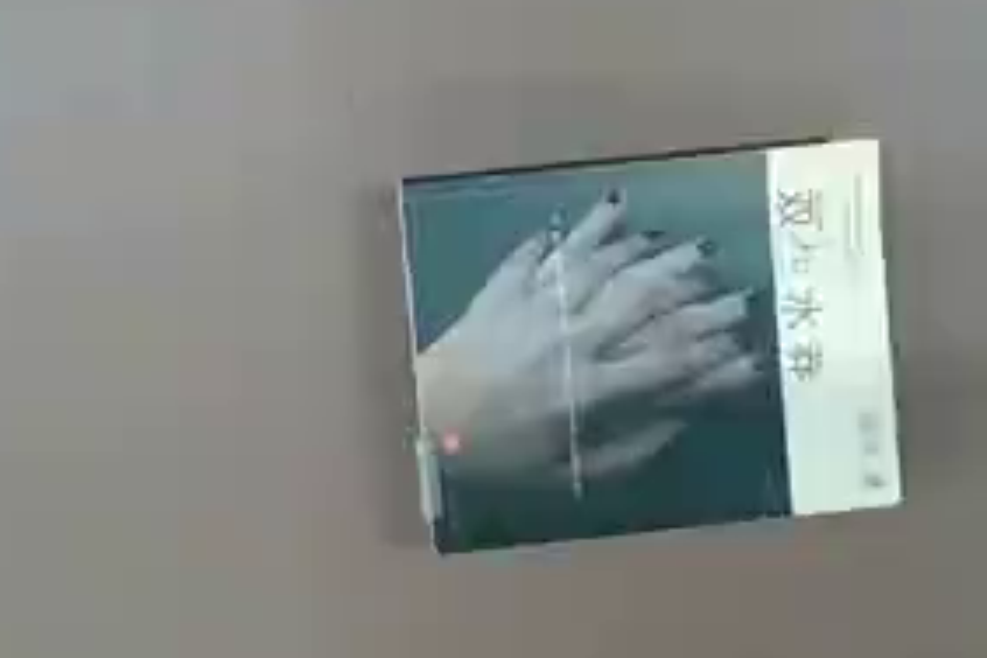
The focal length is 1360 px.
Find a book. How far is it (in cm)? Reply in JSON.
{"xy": [649, 337], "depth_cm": 59.3}
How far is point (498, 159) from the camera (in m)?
0.61
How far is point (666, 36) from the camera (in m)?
0.60
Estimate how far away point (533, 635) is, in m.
0.64
